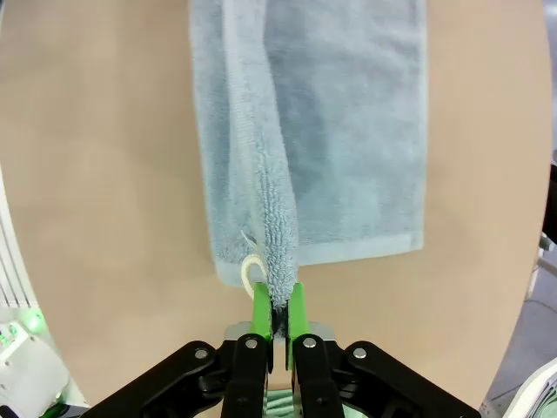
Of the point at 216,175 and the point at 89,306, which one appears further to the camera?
the point at 89,306

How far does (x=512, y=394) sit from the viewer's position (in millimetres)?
640

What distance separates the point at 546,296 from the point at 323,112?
2.21 metres

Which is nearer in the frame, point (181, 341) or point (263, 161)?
point (263, 161)

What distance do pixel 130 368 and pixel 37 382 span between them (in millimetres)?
259

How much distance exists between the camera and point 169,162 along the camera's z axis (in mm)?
236

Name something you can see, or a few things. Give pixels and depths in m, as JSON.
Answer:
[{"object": "blue-grey towel", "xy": [348, 131], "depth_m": 0.242}]

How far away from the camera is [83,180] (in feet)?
0.76

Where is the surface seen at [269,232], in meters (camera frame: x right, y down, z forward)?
(-0.005, 0.008, 0.144)

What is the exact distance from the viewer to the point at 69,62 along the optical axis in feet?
0.66

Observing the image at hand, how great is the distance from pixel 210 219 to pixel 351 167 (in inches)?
4.79

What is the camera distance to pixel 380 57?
22.7 cm

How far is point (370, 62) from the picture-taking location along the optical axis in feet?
0.75

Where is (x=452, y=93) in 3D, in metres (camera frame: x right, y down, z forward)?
(0.156, -0.110, 0.241)

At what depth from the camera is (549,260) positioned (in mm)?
1362

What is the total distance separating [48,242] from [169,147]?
0.15 meters

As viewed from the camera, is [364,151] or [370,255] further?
[370,255]

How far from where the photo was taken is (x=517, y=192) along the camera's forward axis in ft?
0.91
